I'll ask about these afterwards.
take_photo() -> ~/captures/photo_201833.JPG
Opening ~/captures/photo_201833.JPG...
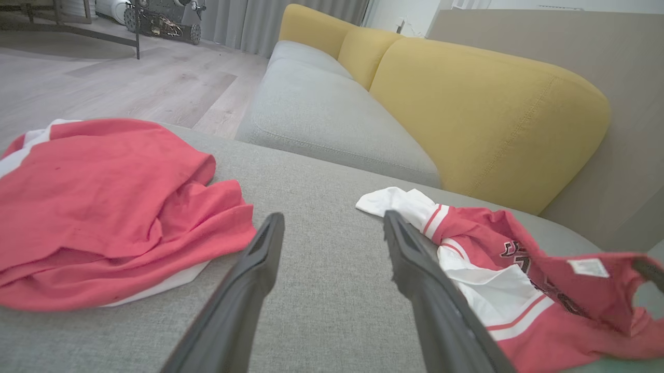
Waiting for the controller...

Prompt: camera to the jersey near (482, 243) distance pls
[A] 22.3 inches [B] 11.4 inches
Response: B

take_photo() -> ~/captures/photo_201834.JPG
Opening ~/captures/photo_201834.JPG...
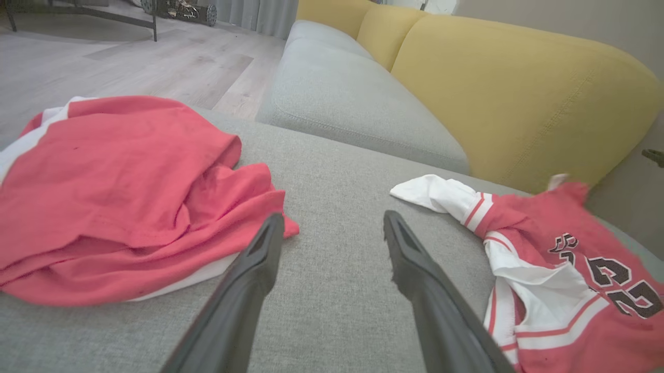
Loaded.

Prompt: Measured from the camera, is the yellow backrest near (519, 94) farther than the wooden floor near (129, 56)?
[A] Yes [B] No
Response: B

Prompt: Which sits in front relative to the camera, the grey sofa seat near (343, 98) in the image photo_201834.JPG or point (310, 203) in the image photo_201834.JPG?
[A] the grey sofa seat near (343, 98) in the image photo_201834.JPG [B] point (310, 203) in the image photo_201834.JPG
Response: B

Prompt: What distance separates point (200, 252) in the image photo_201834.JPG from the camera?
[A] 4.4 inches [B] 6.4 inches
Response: B

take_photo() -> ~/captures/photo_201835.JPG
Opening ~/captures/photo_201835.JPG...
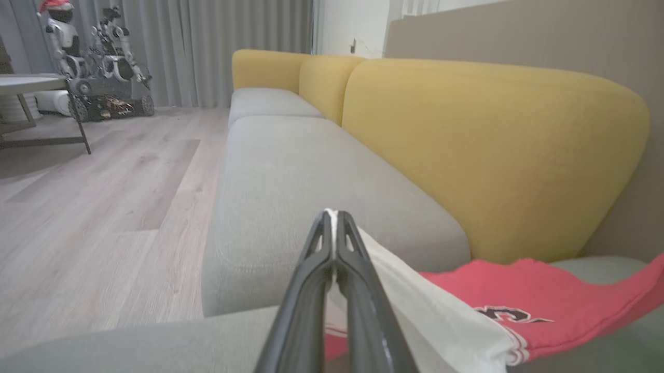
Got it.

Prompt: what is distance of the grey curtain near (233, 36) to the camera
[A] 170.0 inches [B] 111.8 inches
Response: B

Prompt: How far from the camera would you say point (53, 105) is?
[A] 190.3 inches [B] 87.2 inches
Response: B

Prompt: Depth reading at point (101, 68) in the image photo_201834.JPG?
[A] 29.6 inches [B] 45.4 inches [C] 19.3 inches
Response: B

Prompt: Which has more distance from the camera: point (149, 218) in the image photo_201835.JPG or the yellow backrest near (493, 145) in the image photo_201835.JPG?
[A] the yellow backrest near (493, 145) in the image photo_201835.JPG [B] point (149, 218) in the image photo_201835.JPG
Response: B

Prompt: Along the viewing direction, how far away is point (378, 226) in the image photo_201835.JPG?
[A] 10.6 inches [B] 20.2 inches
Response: B

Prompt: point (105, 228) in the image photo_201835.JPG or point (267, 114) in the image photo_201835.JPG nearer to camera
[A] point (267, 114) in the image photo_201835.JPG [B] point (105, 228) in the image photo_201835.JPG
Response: B

